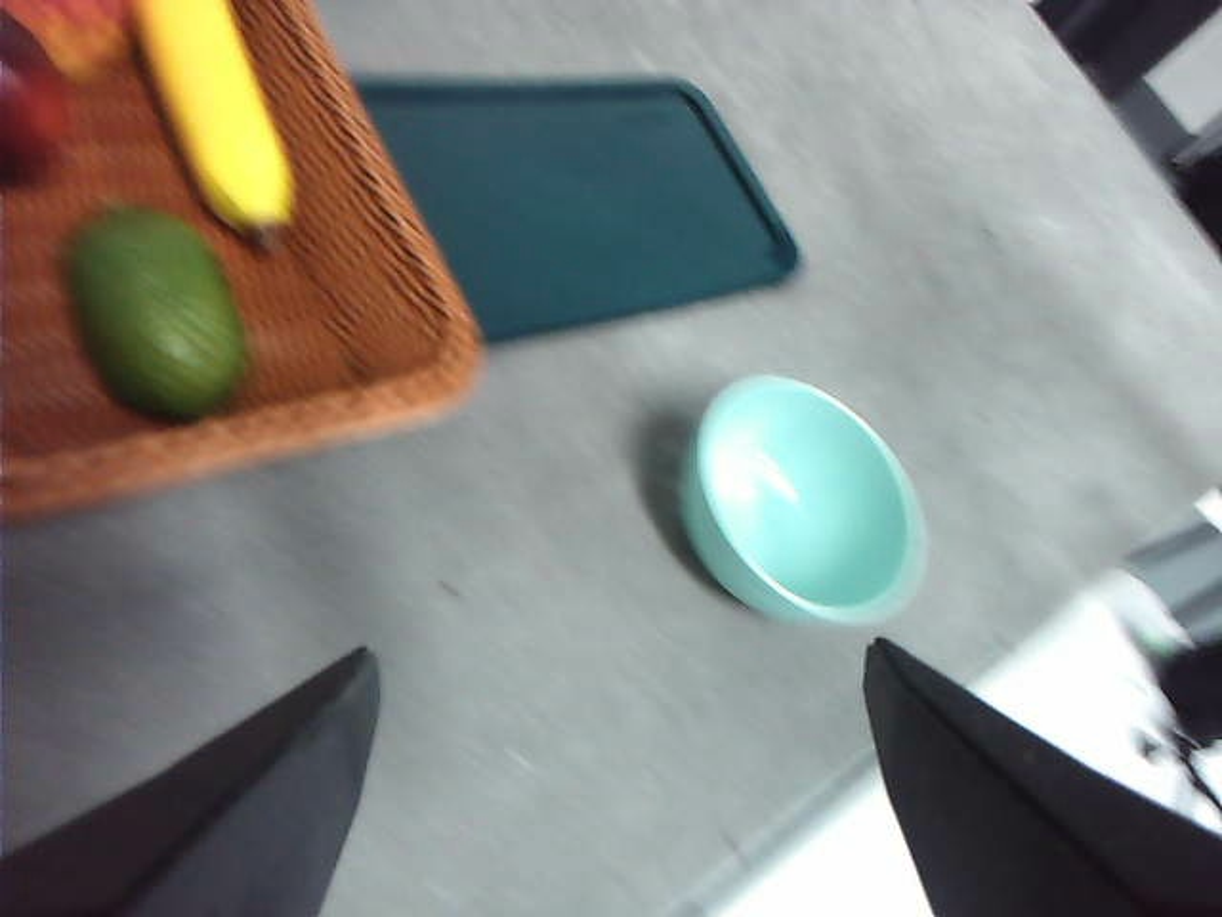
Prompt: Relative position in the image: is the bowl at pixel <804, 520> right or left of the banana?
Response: right

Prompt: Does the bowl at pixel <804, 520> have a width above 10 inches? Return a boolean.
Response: false

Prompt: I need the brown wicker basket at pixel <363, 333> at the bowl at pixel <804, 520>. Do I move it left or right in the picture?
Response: right

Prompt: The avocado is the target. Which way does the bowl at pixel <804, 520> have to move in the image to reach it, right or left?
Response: left

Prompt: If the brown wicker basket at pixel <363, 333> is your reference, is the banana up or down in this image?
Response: up

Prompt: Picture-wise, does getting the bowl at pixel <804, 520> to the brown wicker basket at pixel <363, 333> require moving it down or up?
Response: up

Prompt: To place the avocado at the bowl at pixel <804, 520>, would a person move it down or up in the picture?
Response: down

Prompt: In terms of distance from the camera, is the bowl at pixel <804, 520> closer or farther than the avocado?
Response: farther

